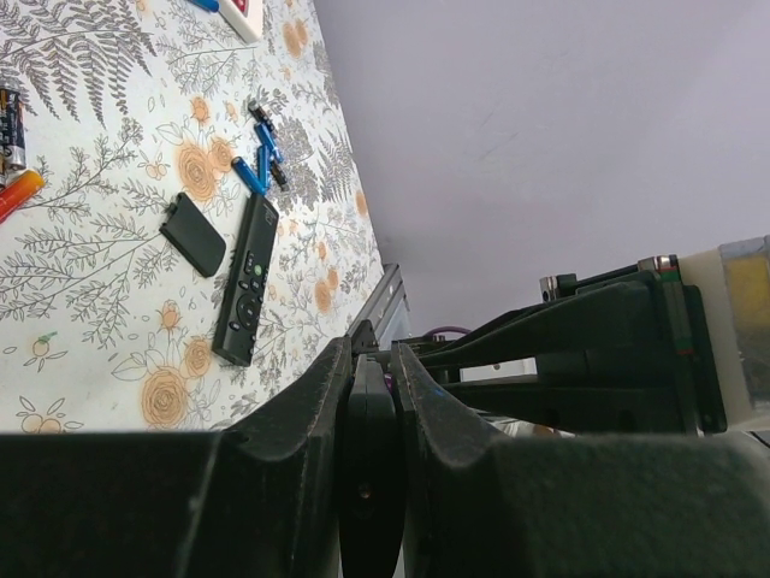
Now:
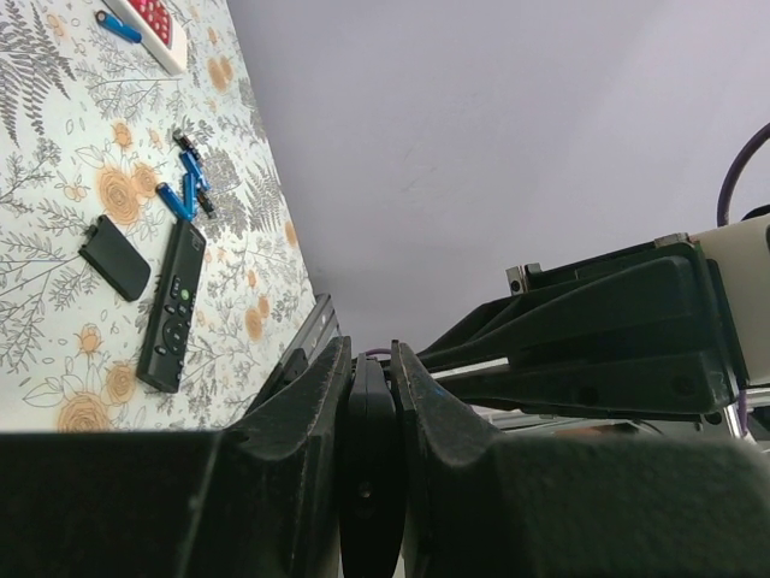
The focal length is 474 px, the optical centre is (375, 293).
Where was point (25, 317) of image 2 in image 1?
[113, 295]
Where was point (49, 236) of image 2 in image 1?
[133, 216]
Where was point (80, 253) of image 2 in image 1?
[160, 231]
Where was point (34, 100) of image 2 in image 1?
[118, 79]
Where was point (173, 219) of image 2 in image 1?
[248, 193]
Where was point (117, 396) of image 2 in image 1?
[194, 370]
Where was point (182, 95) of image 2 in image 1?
[257, 64]
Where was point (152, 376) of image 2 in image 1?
[226, 350]
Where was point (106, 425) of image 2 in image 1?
[183, 398]
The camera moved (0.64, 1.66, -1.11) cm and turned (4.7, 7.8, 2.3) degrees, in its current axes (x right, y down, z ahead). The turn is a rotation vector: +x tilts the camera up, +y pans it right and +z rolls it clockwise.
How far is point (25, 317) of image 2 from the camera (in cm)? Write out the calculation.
Same point in image 1: (113, 295)
Lens distortion: small
Without the rotation = (113, 295) rotated by (-4.7, -7.8, -2.3) degrees = (21, 349)
Disparity in y = 349 - 317 = 32 px
Pixels from centre = 349 - 293 = 56 px
Depth = (focal length · move down - pixels from centre · move ahead) / disparity = (474 · 1.66 - 56 · (-1.11)) / 32 = (786.84 - (-62.16)) / 32 = 849 / 32 = 26.5 cm
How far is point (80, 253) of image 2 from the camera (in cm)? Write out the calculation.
Same point in image 1: (160, 231)
Lens distortion: small
Without the rotation = (160, 231) rotated by (-4.7, -7.8, -2.3) degrees = (77, 278)
Disparity in y = 278 - 253 = 25 px
Pixels from centre = 278 - 293 = -15 px
Depth = (focal length · move down - pixels from centre · move ahead) / disparity = (474 · 1.66 - (-15) · (-1.11)) / 25 = (786.84 - 16.65) / 25 = 770.19 / 25 = 30.8 cm
